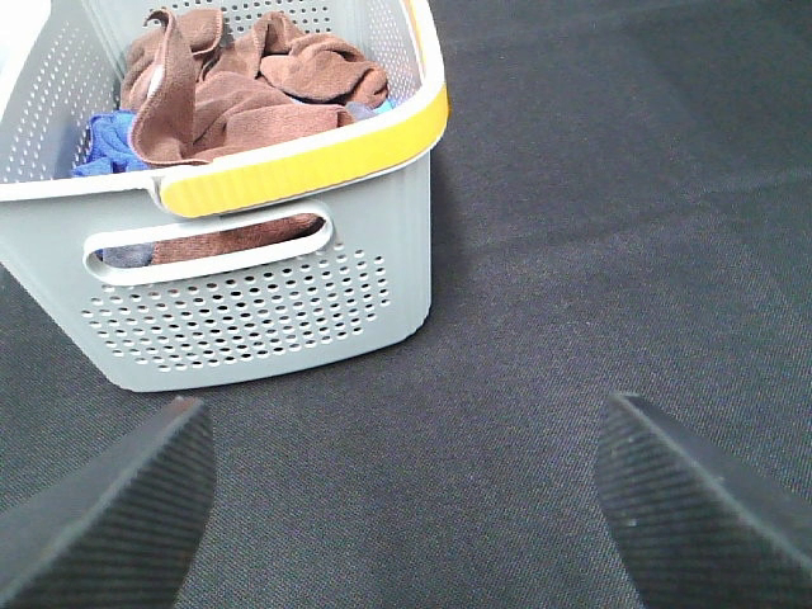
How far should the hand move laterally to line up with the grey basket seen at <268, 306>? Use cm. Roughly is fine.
Left: 8 cm.
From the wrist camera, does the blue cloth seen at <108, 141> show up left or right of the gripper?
Left.
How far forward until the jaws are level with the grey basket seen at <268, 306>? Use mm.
235 mm.
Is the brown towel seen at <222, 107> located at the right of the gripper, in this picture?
No.
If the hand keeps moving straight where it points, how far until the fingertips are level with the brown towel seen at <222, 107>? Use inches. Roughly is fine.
16 in.
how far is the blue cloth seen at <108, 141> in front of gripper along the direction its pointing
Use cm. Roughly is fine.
39 cm.
